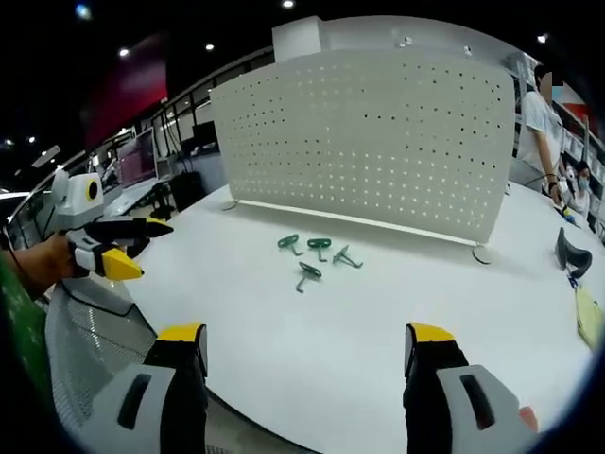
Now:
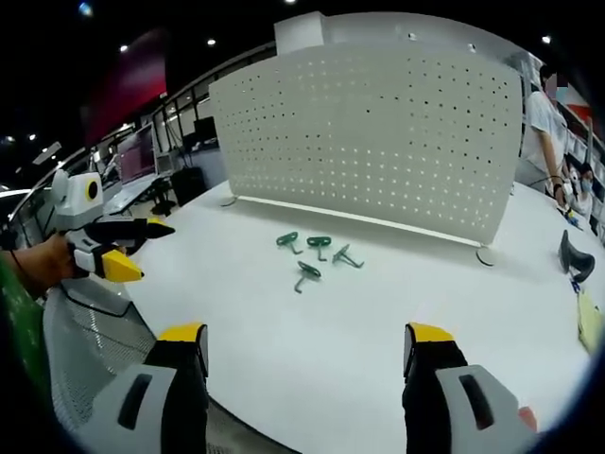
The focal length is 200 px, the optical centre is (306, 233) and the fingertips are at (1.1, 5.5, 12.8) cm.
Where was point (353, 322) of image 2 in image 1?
[353, 320]
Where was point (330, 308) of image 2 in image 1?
[331, 307]
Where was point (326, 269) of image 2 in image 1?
[327, 270]
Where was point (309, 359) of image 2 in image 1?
[311, 357]
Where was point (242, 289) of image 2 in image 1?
[244, 290]
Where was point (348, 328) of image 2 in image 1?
[349, 326]
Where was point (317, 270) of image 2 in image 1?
[318, 270]
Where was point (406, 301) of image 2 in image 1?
[403, 302]
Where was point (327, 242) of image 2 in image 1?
[327, 244]
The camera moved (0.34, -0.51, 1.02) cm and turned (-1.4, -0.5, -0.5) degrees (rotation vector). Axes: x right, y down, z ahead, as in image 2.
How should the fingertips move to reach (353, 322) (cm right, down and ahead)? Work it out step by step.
Same point in image 1: (353, 320)
Lens distortion: small
Corrected for the turn = (353, 320) rotated by (1.4, 0.5, 0.5) degrees = (354, 315)
Parallax in y = 315 - 322 = -7 px, too small to triangulate
Depth ≈ 23.3 cm
Right of the camera ≈ 6.0 cm
Down from the camera ≈ 11.3 cm
Offset = (right, down, depth) - fingertips = (6.0, 11.3, 23.3) - (1.1, 5.5, 12.8) = (4.9, 5.8, 10.5) cm
Between the fingers? no
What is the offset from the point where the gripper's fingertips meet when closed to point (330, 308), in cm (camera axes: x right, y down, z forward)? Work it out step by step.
Same point in image 1: (331, 307)
Lens distortion: small
Corrected for the turn = (331, 307) rotated by (1.4, 0.5, 0.5) degrees = (332, 302)
Parallax in y = 302 - 308 = -6 px, too small to triangulate
Depth ≈ 25.5 cm
Right of the camera ≈ 3.3 cm
Down from the camera ≈ 10.2 cm
Offset = (right, down, depth) - fingertips = (3.3, 10.2, 25.5) - (1.1, 5.5, 12.8) = (2.2, 4.7, 12.7) cm
Between the fingers? no
